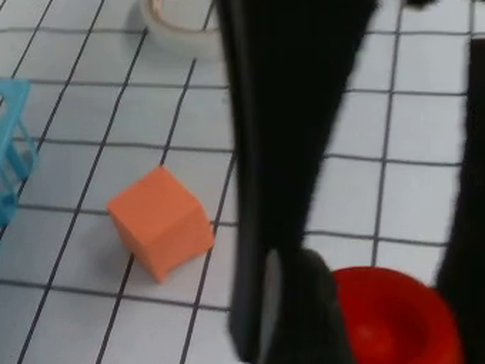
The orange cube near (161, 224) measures 4 cm across.
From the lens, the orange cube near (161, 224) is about 41 cm away.
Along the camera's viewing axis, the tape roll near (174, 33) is 54 cm out.
